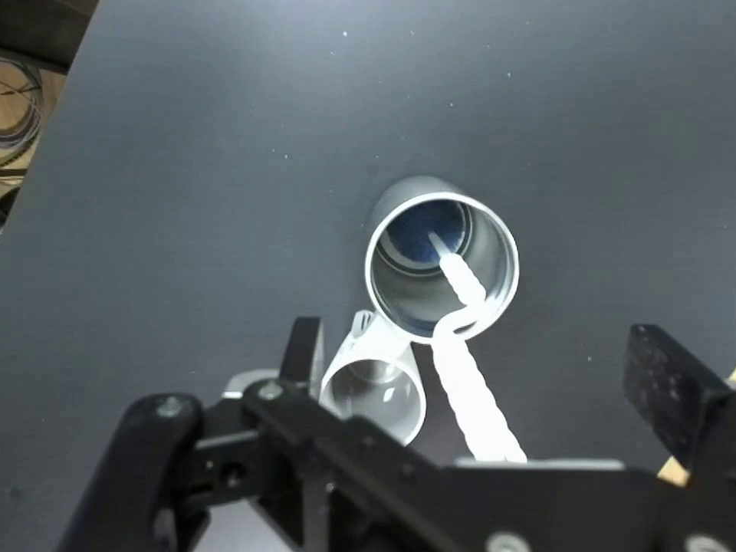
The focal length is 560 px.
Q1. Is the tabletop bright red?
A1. No, the tabletop is dark grey.

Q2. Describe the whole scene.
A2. A dark grey tabletop fills most of the view, with a grey cup near the middle and a white twisted-handled item leaning into it. A smaller white cup-like object is beside it, and black gripper parts cover the bottom of the view. Some cables are visible beyond the table at the upper left.

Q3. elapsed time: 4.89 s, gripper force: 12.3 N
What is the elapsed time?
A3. The elapsed time is 4.89 s.

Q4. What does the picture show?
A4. A black robotic gripper is above a dark table with a grey cup, a smaller white cup-like object and a white twisted-handled item resting in the grey cup.

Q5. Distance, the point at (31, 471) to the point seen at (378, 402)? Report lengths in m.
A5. 0.399

